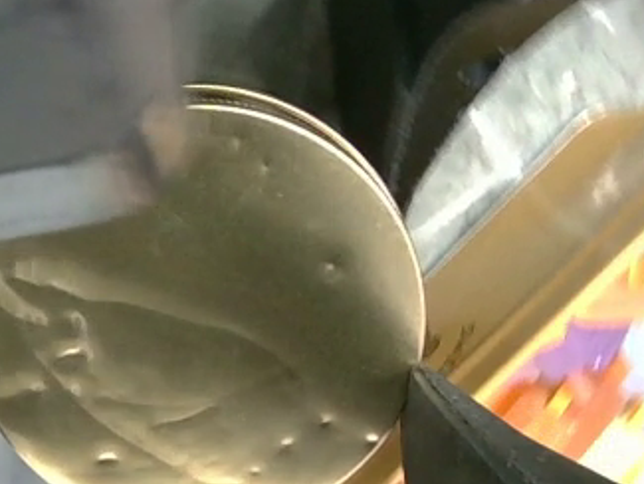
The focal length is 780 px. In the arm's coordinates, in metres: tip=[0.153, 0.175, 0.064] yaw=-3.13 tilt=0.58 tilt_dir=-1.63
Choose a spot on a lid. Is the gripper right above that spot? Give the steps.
Lid: at (197, 324)
Where the gripper would land: (193, 386)
Gap right in the picture ~ 0.000 m
Gap up in the picture ~ 0.015 m
Picture right, in the arm's axes = (cos(yaw), sin(yaw)) = (cos(-3.13), sin(-3.13)) = (-1.000, -0.012)
Picture up, in the arm's axes = (-sin(yaw), cos(yaw)) = (0.012, -1.000)
Move = gap right * picture right + gap up * picture up = 0.000 * (-1.000, -0.012) + 0.015 * (0.012, -1.000) = (0.000, -0.015) m
Target = tip + move = (0.153, 0.175) + (0.000, -0.015) = (0.153, 0.160) m
Length of the move = sqrt(0.000**2 + (-0.015)**2) = 0.015 m
Lined up (within 0.02 m)? 0.015 < 0.02, so yes
